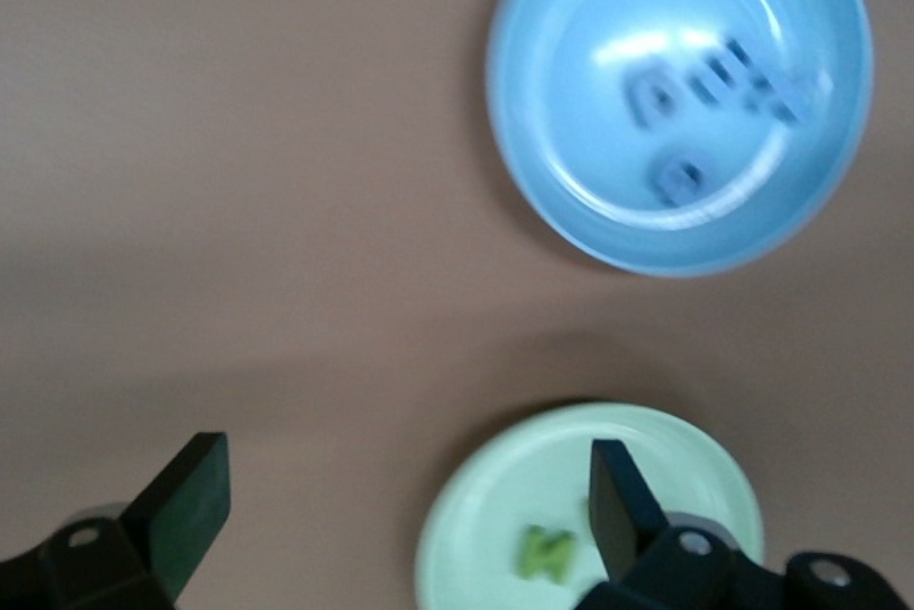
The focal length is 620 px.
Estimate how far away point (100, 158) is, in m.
0.312
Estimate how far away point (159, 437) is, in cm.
33.8
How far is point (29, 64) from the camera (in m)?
0.302
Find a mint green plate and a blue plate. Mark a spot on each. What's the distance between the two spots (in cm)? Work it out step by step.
Mint green plate: at (524, 482), depth ≈ 35.9 cm
Blue plate: at (678, 61), depth ≈ 32.7 cm
Difference in the image plane ≈ 25.0 cm
Depth difference = 35.9 − 32.7 = 3.2 cm
Distance = √(difference in the image plane² + depth difference²) = √(25.0² + 3.2²) = 25.2 cm
